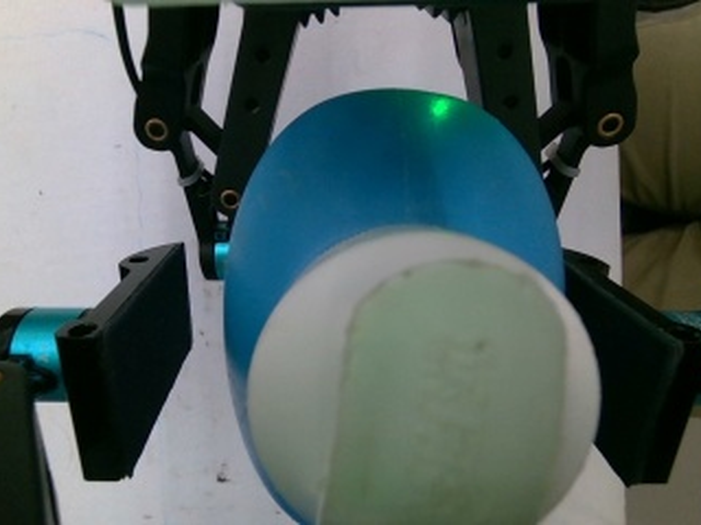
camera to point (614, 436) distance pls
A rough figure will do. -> 8 centimetres.
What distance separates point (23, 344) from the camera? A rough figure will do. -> 7 centimetres.
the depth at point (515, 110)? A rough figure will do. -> 10 centimetres.
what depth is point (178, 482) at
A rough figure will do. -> 31 centimetres.
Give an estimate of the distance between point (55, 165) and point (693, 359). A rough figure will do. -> 34 centimetres.
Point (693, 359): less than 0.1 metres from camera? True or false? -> True.
